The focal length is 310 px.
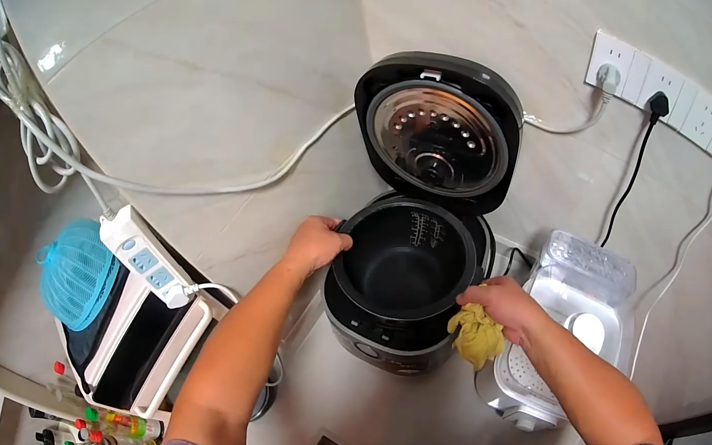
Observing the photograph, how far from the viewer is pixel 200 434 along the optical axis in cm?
21.0

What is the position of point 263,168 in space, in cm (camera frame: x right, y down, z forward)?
(-13.2, -7.9, 42.7)

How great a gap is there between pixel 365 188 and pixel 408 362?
1.243ft

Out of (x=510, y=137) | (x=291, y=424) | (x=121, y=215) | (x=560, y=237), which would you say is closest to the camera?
(x=121, y=215)

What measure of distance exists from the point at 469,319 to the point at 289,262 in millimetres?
262

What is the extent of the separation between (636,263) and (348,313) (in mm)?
597

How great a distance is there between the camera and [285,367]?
0.651m

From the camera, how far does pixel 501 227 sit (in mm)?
684

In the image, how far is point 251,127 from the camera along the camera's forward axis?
0.378 meters

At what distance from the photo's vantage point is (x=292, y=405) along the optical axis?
0.597 metres

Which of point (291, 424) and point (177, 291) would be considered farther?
point (291, 424)

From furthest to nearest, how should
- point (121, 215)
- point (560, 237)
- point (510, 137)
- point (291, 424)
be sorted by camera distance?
point (291, 424) > point (560, 237) > point (510, 137) > point (121, 215)

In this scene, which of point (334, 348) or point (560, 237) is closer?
point (560, 237)

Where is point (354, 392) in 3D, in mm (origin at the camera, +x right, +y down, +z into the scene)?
(-5, 363, 593)

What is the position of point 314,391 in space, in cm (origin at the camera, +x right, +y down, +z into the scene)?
(-9.6, 36.8, 60.7)

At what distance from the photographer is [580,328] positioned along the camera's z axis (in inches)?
14.19

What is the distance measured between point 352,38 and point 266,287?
434 mm

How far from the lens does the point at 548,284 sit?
0.586 m

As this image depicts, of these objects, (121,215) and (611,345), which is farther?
(611,345)

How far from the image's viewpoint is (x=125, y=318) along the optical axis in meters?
0.388

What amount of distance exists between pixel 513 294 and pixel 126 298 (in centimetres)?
58.8

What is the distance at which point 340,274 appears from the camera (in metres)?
0.504

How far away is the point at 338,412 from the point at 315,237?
1.317ft
